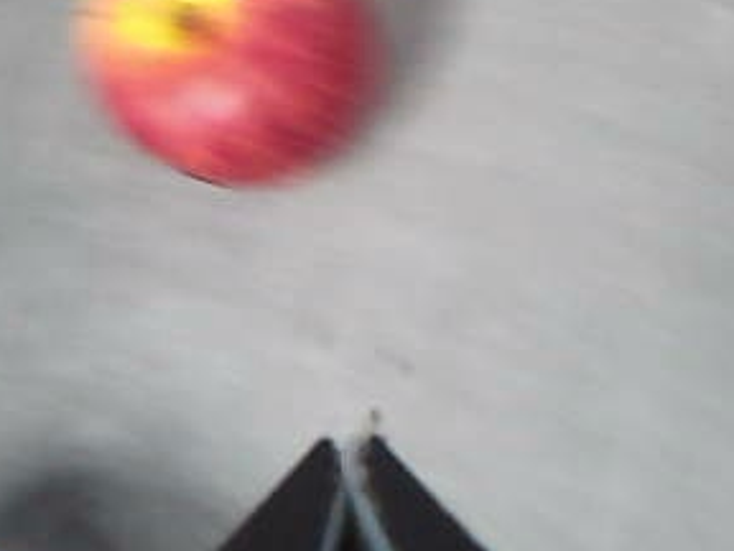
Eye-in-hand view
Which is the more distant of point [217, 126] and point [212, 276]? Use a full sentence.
Comparing point [217, 126] with point [212, 276], the object at greater depth is point [212, 276].
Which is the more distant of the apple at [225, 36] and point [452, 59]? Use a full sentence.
Comparing the apple at [225, 36] with point [452, 59], the object at greater depth is point [452, 59].
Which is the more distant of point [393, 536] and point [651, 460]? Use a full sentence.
Comparing point [393, 536] with point [651, 460], the object at greater depth is point [651, 460].
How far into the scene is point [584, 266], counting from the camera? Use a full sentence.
In camera coordinates, point [584, 266] has a depth of 0.310 m.
